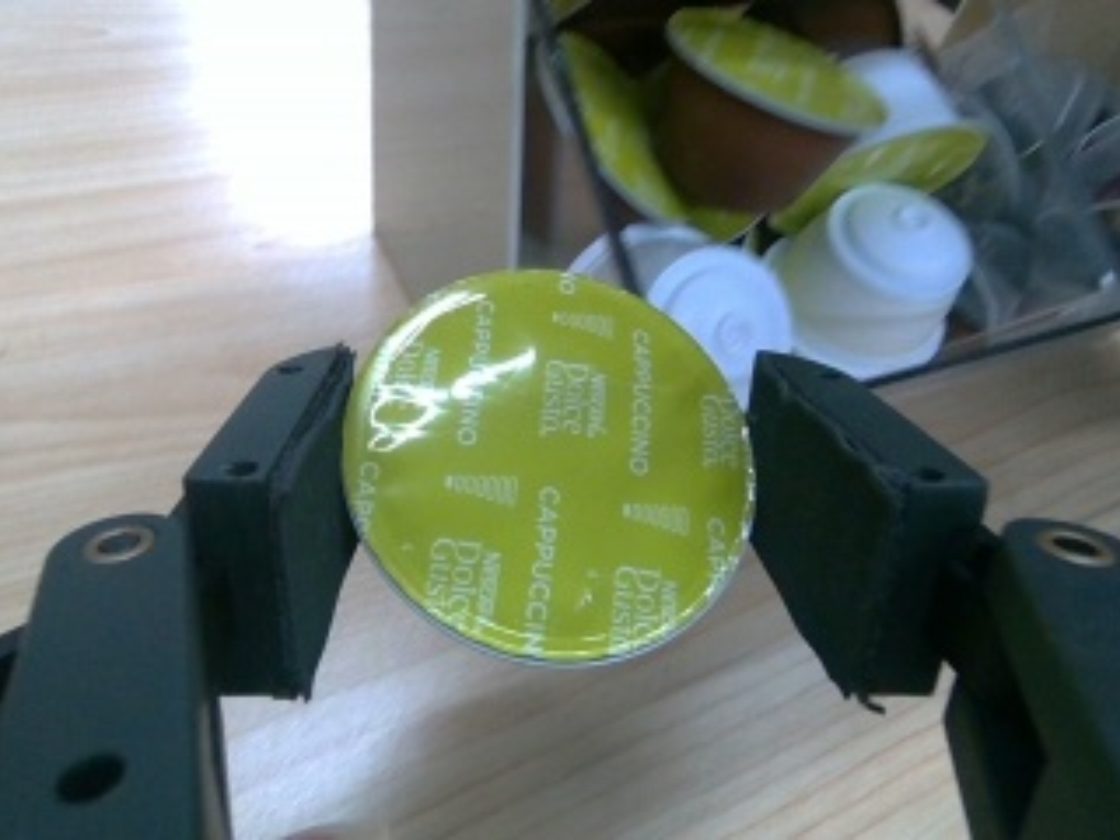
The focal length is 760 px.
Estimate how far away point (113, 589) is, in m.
0.065
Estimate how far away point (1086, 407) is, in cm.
26.7
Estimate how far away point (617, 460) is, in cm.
9.4
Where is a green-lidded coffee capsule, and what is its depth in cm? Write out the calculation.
Location: (547, 446)
Endpoints: (344, 467), (750, 467)
Size in pixels = 750 − 344 = 406 px
Physical size ≈ 5.1 cm
Distance = focal length × physical size / size in pixels = 760 × 5.1 / 406 = 9.5 cm
